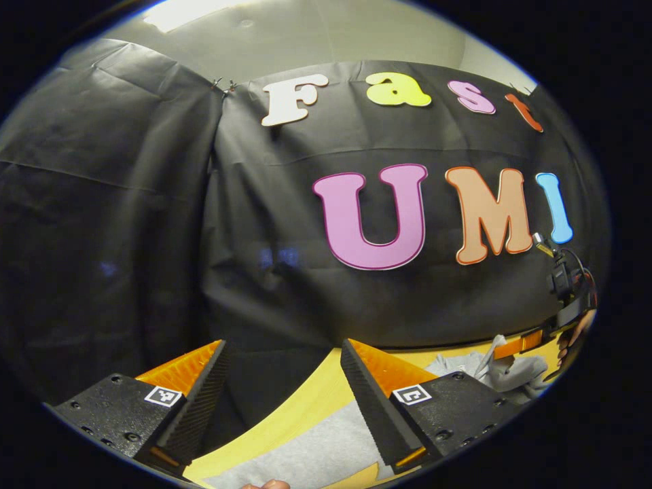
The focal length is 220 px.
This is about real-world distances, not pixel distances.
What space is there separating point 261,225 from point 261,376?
1.951 feet

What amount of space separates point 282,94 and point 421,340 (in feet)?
3.601

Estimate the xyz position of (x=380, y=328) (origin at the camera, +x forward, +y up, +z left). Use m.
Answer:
(0.615, -0.289, -0.179)

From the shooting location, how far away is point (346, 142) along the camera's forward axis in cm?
60.9

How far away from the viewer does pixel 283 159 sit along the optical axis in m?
0.648

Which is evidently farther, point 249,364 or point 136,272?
point 249,364

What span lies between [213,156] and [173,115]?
0.813 feet

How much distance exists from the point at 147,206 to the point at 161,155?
174 mm

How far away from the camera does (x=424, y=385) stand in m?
0.070

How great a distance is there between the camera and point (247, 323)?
0.623 meters

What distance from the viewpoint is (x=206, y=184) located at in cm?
62.8

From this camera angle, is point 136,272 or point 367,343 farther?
point 367,343

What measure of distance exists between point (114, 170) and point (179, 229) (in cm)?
27.1

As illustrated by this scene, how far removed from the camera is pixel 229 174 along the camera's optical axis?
25.45 inches

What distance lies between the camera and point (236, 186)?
64.9cm

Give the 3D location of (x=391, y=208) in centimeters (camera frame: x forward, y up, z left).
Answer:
(58.4, 11.1, -18.6)

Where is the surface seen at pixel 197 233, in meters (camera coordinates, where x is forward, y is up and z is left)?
(0.590, 0.039, 0.397)

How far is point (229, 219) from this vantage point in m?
0.645

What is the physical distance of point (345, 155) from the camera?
24.03 inches

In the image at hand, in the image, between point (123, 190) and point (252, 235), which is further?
point (252, 235)

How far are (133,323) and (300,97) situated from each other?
0.956 m
